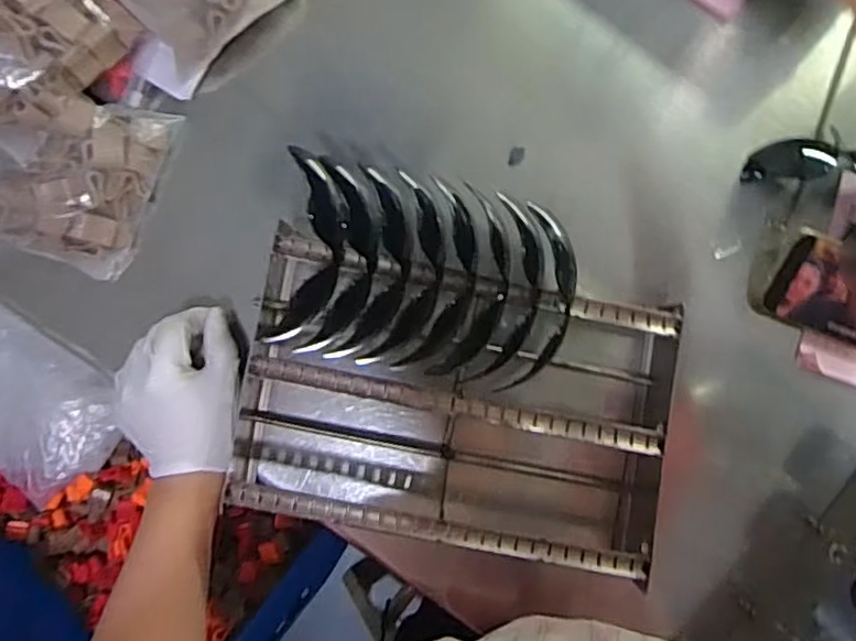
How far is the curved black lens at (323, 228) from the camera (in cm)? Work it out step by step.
Edges: (301, 147), (273, 343)
Real size ≈ 13.7 cm
Size in the image = √((301 - 273)² + (343 - 147)²) = 198 px
Focal length ≈ 700 px
Distance = focal length · real size / size in the image = 700 · 13.7 / 198 = 48.4 cm
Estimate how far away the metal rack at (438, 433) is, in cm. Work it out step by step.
Edges: (250, 362), (665, 439)
Real size ≈ 31.7 cm
Size in the image = √((665 - 250)² + (439 - 362)²) = 422 px
Distance = focal length · real size / size in the image = 700 · 31.7 / 422 = 52.6 cm
